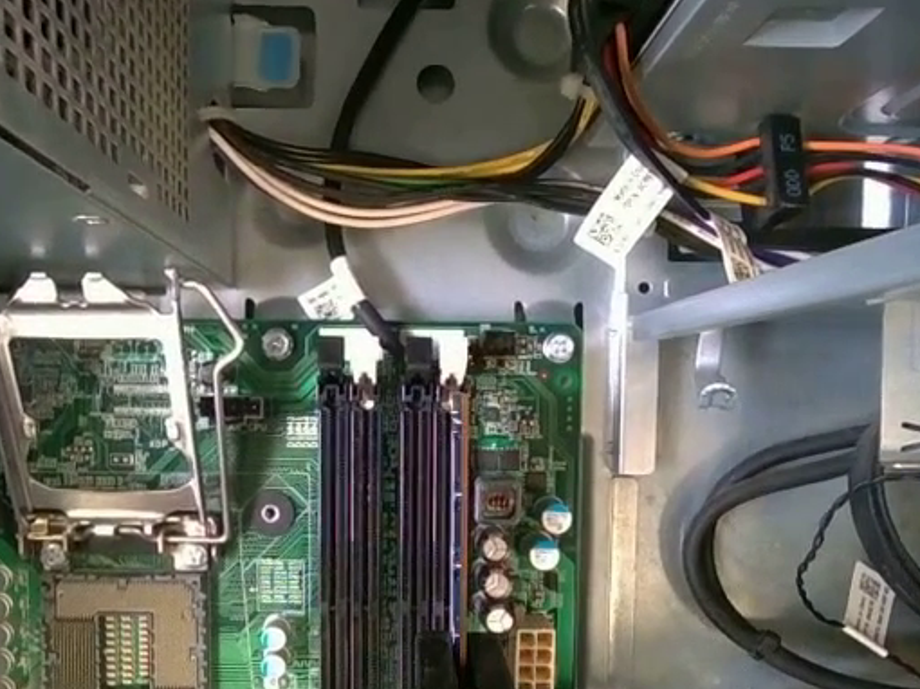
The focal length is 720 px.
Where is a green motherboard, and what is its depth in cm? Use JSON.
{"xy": [275, 464], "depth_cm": 18.4}
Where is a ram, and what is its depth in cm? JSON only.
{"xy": [450, 532], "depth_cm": 17.7}
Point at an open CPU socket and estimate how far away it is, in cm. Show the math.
Location: (123, 653)
Edges: (49, 653), (204, 653)
Size in the image = 204 - 49 = 155 px
True size: about 4.0 cm
Distance from the camera = focal length * true size / size in the image = 720 * 4.0 / 155 = 18.6 cm
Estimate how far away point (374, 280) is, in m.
0.191
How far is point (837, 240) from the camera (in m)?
0.168
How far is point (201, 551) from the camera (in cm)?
18.3
